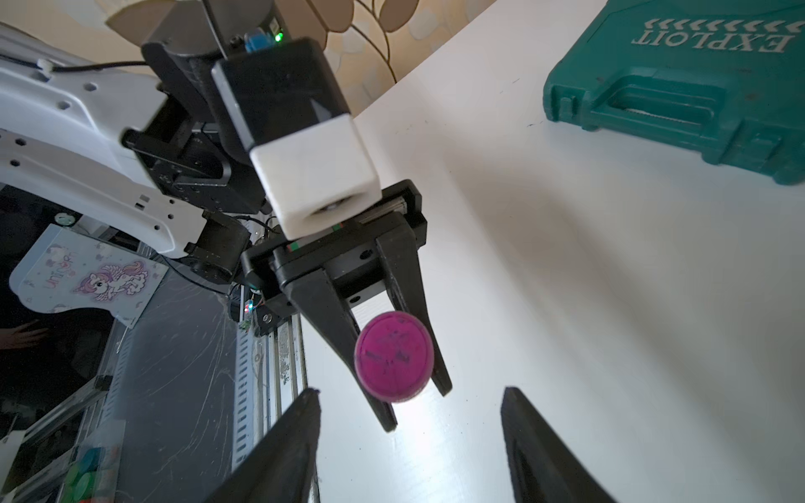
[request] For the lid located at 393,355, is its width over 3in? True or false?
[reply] false
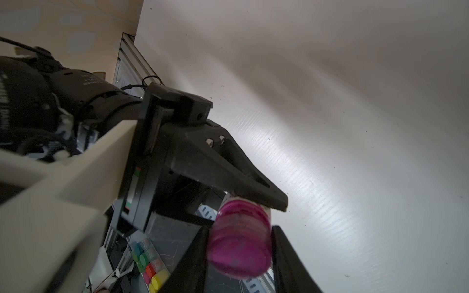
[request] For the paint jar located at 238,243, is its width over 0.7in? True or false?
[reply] true
